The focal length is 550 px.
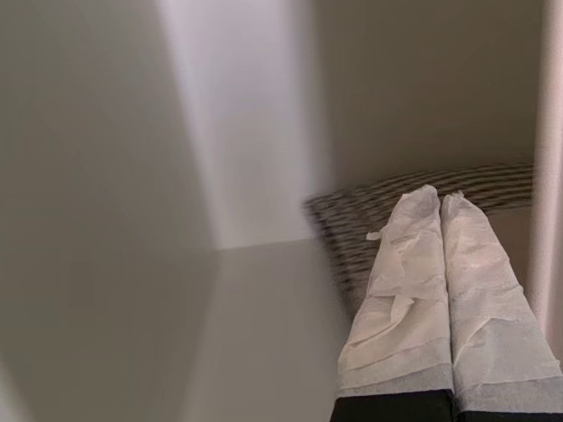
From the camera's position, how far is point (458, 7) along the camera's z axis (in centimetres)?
61.8

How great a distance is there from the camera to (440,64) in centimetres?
64.0

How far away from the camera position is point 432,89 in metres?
0.649

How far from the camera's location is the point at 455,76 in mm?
642

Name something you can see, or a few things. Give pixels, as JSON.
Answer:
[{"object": "shelf", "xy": [247, 343]}]

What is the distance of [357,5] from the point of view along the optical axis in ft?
1.978

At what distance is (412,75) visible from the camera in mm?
640

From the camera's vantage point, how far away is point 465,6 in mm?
615
